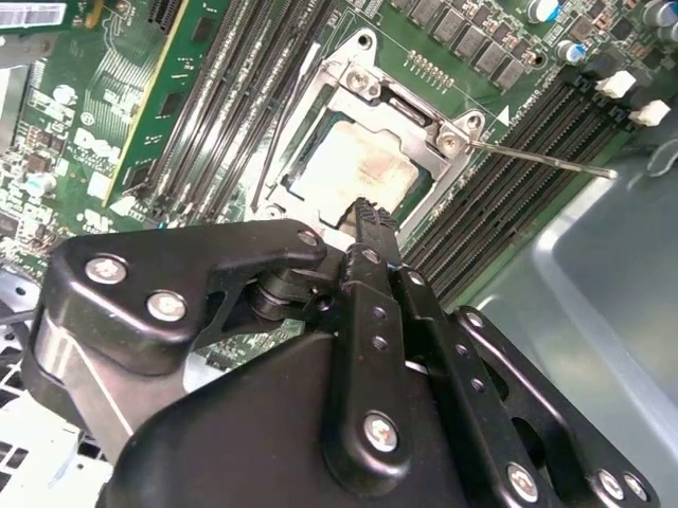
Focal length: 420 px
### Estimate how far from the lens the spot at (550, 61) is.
Around 164 mm.

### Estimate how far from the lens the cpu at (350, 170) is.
Around 180 mm.

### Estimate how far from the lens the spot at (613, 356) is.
Around 145 mm.

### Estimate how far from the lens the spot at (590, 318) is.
Around 161 mm.

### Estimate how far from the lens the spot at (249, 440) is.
Around 58 mm.

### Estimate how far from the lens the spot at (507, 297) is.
Around 203 mm.

